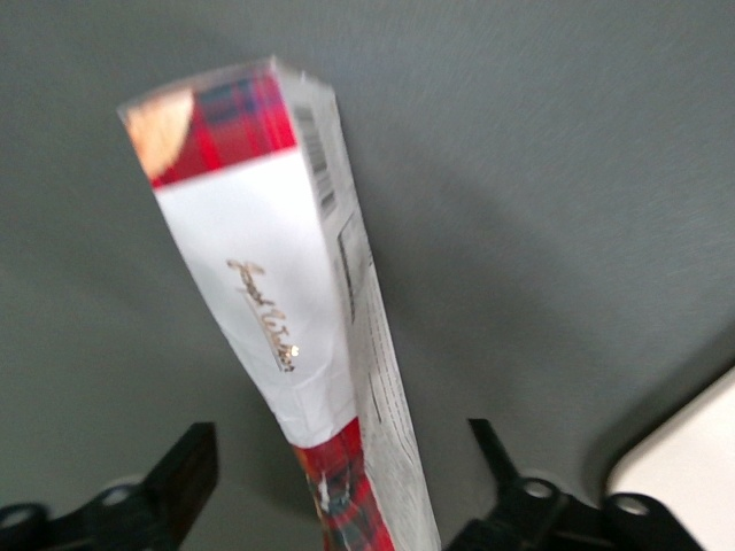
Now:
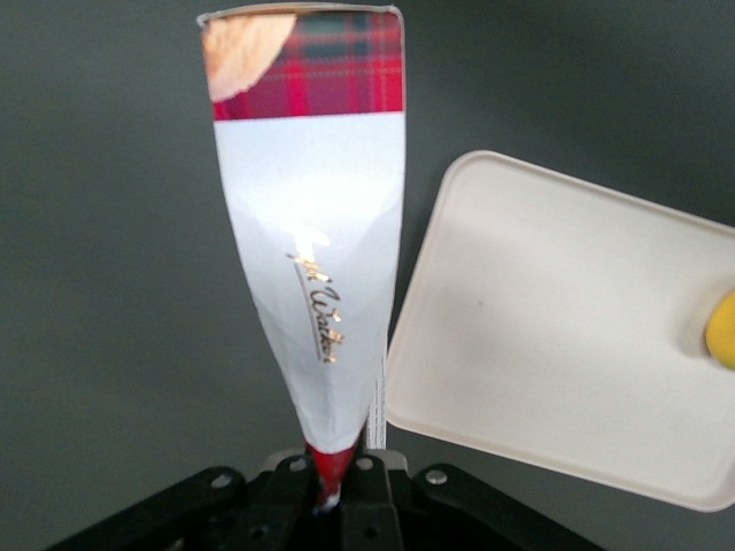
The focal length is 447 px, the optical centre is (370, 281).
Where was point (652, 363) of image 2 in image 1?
out of view
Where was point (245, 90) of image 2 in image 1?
moved
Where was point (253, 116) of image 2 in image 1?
moved
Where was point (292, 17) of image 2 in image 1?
moved
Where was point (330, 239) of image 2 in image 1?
moved
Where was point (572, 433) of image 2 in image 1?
out of view
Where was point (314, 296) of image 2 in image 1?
moved
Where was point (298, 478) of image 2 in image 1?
on the gripper
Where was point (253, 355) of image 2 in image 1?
[408, 326]
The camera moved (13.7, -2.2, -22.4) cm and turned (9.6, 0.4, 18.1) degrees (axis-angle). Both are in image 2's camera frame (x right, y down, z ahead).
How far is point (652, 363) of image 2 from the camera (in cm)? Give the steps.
In image 1: out of view, so can't triangulate
Depth by eye ≈ 41.6 cm
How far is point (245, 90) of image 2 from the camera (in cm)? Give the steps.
In image 1: it moved, so can't triangulate
Depth by eye ≈ 8.7 cm
